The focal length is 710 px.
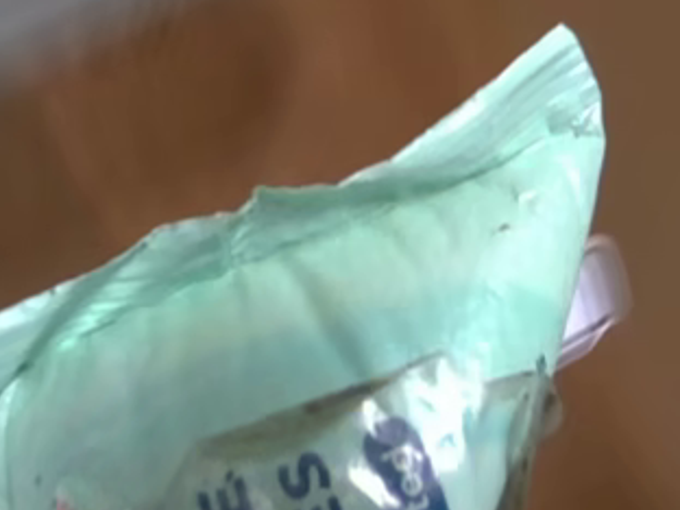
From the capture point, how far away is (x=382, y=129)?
0.581 m

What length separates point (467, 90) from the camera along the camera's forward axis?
636 mm

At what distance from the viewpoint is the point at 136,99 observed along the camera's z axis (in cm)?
45.8

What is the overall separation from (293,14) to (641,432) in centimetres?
58.4

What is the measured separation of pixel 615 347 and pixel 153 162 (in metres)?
0.515

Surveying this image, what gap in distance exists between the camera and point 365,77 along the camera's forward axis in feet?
1.860

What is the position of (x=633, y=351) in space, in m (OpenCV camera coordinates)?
(0.297, 0.098, 0.723)

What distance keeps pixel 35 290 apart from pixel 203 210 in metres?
0.121

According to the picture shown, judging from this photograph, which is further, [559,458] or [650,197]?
[559,458]

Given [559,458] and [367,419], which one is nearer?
[367,419]

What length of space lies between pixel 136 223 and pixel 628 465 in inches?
25.31

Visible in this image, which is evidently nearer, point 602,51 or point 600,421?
point 602,51

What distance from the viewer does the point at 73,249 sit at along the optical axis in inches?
17.31

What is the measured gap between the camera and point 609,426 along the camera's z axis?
79.5cm

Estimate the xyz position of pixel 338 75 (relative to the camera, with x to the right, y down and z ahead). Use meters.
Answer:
(-0.001, -0.142, 0.552)

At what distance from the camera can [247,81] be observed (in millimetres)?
506

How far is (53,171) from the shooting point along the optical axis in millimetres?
430

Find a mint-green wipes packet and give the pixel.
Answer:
[295,362]
